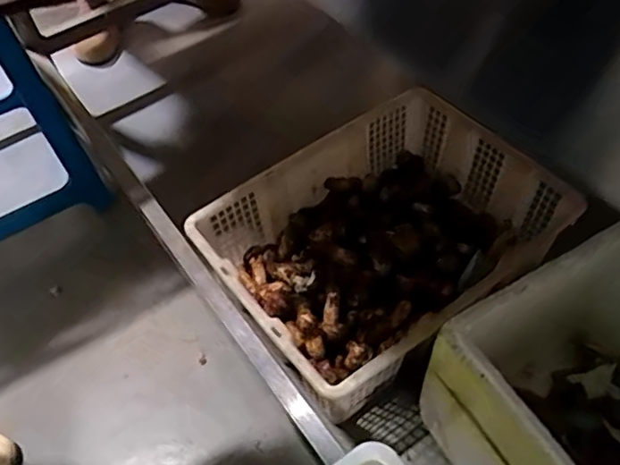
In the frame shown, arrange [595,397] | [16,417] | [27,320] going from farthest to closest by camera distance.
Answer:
[27,320] > [16,417] > [595,397]

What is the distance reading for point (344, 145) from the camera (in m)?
0.989

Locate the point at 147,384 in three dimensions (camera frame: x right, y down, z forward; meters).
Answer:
(-0.243, 0.227, 0.869)

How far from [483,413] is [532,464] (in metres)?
0.067

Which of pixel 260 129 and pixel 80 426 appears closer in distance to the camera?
pixel 80 426

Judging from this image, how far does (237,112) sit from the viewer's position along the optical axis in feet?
5.288

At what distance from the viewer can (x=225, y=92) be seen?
159.8 centimetres

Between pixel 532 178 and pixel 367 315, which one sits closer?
pixel 367 315

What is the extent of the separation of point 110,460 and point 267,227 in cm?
41.6

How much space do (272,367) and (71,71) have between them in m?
1.004

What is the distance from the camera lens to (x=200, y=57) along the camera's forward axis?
1.568m

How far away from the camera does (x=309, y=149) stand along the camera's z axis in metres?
0.937

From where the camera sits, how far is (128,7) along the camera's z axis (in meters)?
1.526

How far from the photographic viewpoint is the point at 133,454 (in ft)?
2.640

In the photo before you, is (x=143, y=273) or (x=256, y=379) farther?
(x=143, y=273)

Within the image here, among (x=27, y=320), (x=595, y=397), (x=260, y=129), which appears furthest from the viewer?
(x=260, y=129)

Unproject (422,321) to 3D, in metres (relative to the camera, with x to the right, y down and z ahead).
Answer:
(0.141, 0.112, 0.729)

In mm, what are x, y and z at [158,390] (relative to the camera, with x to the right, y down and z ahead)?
(-225, 234, 861)

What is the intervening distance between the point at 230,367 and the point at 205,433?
4.02 inches

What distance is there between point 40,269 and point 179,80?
0.786 metres

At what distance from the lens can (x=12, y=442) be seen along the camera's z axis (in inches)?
31.67

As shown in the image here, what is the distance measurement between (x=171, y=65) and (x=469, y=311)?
1.203 meters

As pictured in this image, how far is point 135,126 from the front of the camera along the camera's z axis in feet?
4.329
